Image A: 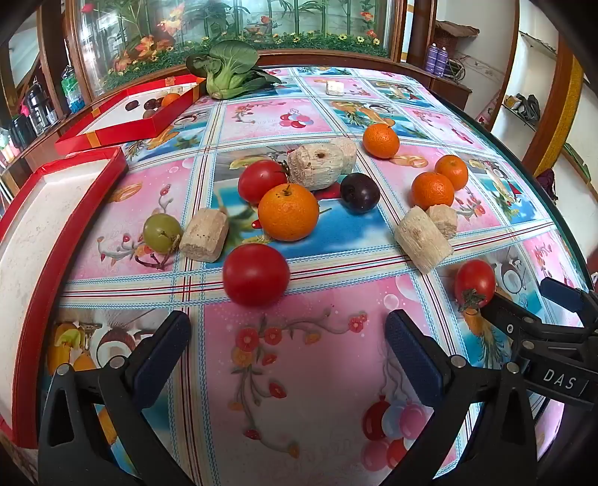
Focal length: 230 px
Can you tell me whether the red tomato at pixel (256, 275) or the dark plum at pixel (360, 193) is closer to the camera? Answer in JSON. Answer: {"answer": "red tomato"}
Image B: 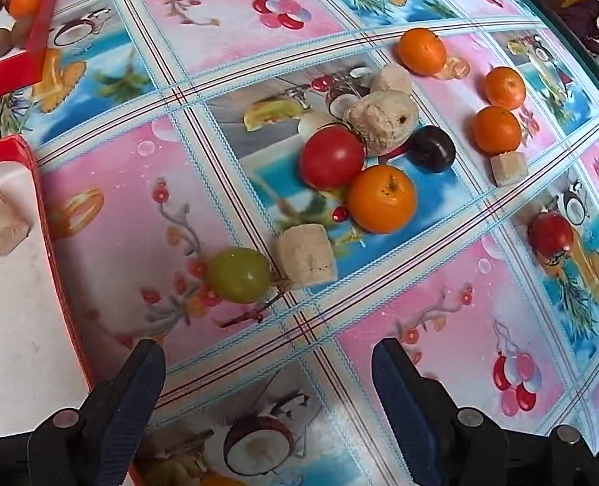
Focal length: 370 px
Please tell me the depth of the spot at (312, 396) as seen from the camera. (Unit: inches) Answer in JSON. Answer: {"answer_in": 6.5}
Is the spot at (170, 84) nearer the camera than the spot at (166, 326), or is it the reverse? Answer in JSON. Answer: {"answer": "spot at (166, 326)"}
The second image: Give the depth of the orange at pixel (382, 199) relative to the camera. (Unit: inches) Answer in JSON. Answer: {"answer_in": 6.8}
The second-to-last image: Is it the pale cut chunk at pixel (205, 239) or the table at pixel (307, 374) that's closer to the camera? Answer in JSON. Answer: {"answer": "table"}
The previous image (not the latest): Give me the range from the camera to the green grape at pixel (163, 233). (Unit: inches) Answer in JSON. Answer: {"answer_in": 4.8}
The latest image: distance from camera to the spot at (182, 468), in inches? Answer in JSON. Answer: {"answer_in": 5.6}
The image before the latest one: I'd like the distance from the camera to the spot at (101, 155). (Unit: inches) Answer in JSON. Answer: {"answer_in": 7.1}
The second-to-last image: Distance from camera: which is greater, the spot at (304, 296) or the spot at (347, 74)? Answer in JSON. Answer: {"answer": "spot at (347, 74)"}
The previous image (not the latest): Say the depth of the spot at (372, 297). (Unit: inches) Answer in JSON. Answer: {"answer_in": 4.7}
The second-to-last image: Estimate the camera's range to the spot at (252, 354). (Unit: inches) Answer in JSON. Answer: {"answer_in": 4.1}
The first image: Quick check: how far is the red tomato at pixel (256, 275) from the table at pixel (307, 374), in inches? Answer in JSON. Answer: {"answer_in": 2.1}
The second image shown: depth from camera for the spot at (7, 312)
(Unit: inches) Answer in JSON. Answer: {"answer_in": 5.5}
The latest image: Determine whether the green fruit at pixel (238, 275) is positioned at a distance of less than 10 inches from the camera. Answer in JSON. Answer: {"answer": true}
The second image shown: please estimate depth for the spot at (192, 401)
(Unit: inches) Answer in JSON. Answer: {"answer_in": 6.0}
